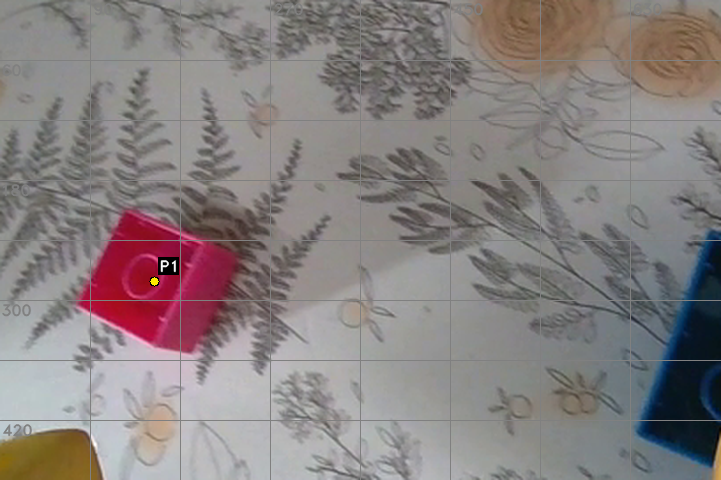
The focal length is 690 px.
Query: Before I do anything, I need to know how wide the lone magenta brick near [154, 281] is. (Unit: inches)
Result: About 1.5 inches
